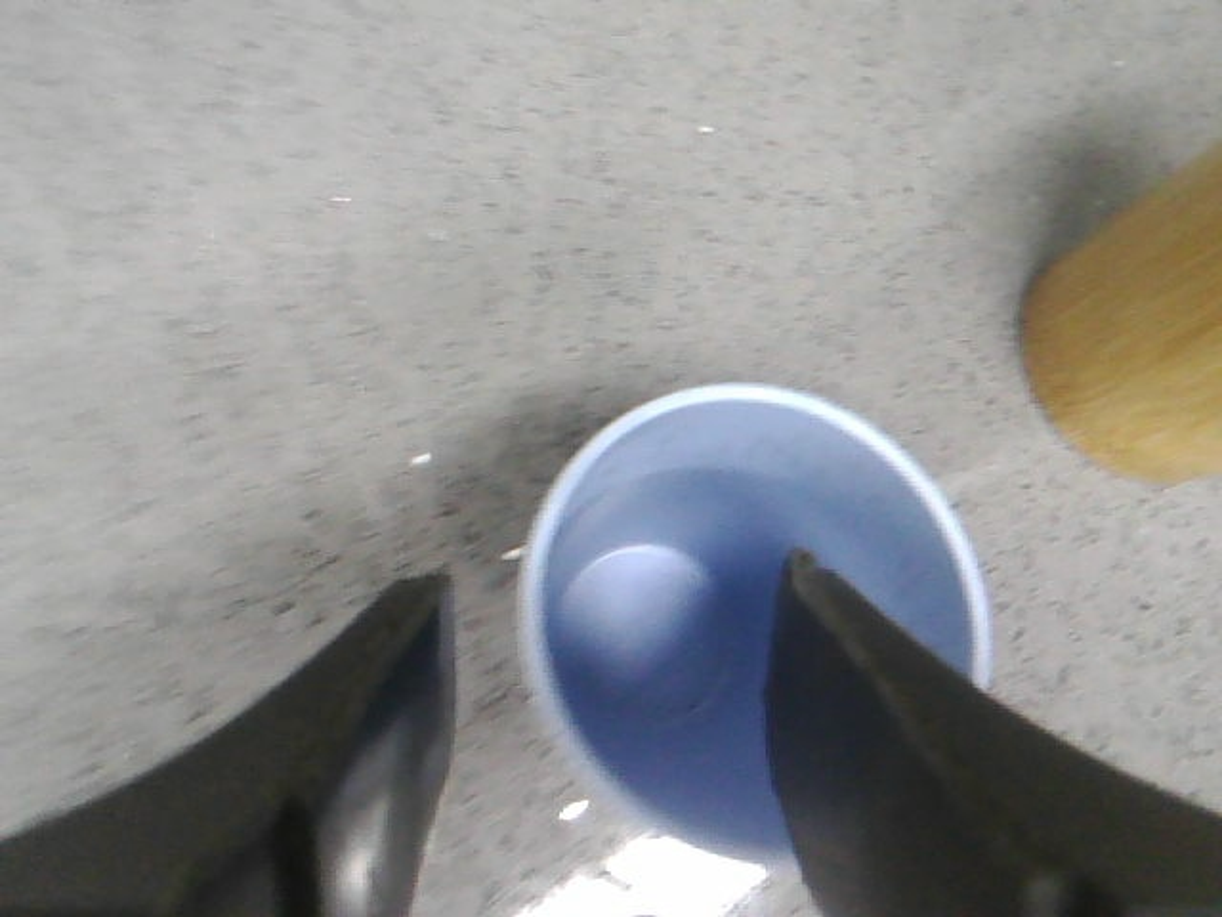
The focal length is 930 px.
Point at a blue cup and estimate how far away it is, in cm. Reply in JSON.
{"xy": [669, 526], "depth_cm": 23.9}
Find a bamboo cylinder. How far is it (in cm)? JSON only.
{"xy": [1121, 319], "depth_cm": 24.5}
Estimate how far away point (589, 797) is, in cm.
23.9
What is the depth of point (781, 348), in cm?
28.0
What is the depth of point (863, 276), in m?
0.290
